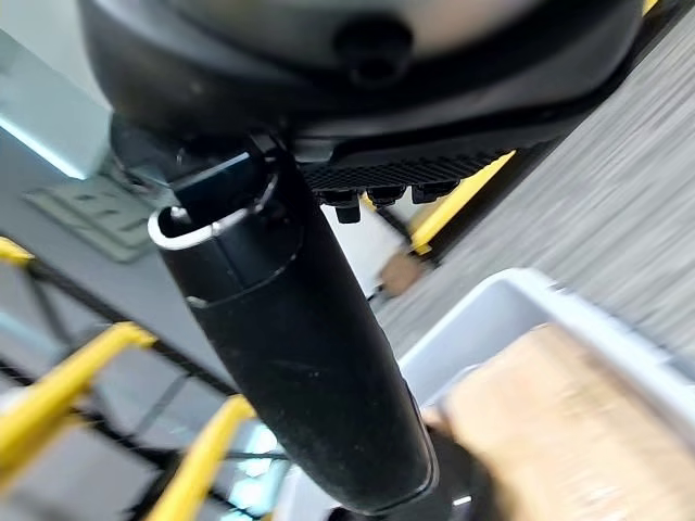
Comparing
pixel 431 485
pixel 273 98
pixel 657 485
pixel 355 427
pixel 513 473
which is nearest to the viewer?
pixel 273 98

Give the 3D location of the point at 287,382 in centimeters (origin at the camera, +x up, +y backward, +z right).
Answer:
(-2.4, -7.0, -1.3)

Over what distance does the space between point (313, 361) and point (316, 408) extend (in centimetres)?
1.3

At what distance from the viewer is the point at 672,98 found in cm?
105.3

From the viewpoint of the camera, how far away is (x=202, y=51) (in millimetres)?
45

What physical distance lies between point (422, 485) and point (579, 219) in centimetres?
126.3

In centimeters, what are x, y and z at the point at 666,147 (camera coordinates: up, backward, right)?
(36.8, -96.4, 95.3)

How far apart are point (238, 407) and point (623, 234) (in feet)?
3.93

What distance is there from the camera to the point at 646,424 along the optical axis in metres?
0.31

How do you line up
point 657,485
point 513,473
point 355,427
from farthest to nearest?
point 513,473 → point 657,485 → point 355,427

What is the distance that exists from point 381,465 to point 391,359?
0.03 meters

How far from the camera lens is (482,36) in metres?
0.05

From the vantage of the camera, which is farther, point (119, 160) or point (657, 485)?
point (657, 485)

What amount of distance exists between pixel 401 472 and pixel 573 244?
1.20m

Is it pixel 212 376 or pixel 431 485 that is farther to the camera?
pixel 212 376

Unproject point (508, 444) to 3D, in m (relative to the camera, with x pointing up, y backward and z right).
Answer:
(-0.220, -0.413, 0.205)

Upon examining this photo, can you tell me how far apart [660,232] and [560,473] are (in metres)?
0.81

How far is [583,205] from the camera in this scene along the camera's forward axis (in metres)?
1.11

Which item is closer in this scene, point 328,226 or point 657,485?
point 328,226

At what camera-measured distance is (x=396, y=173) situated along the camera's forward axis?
0.257ft

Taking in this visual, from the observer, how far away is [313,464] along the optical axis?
84 mm

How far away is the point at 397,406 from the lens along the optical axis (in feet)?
0.28

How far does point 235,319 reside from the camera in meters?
0.06
